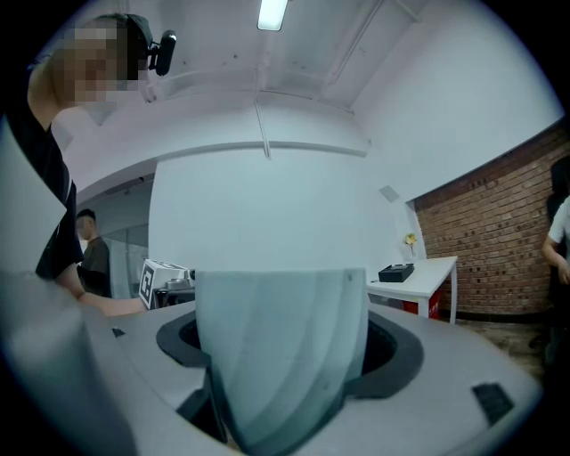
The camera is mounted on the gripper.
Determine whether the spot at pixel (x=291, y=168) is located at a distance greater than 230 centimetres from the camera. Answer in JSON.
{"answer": false}
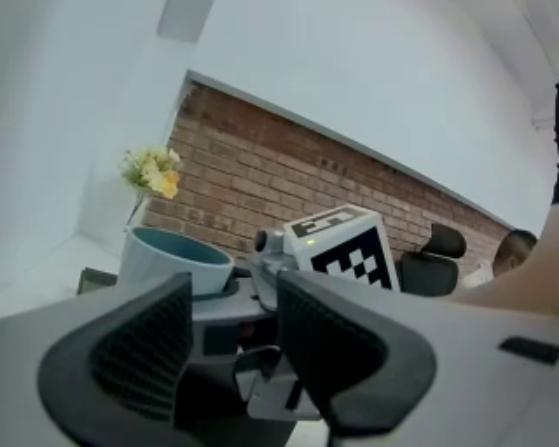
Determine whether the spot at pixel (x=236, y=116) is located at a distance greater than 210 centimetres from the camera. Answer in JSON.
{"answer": false}
